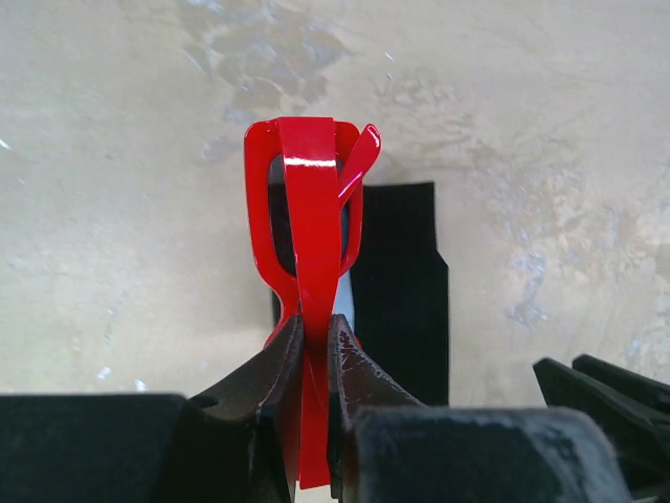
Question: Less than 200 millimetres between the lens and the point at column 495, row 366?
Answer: No.

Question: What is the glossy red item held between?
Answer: the black gripper fingers

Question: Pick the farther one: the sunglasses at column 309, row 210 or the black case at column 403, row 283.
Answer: The black case.

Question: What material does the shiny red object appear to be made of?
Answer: Plastic

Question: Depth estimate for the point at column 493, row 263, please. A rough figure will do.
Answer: About 299 millimetres.

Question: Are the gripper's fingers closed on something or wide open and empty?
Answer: The fingers are closed on a red object.

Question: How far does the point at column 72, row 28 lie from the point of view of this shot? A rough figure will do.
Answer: About 226 millimetres.

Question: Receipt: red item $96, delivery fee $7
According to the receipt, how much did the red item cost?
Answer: $96

